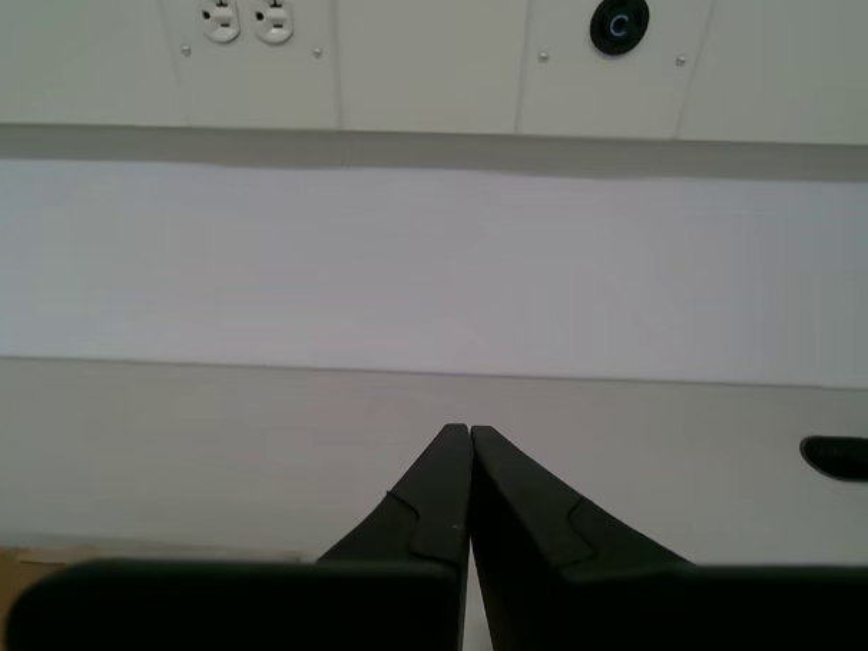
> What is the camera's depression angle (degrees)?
38
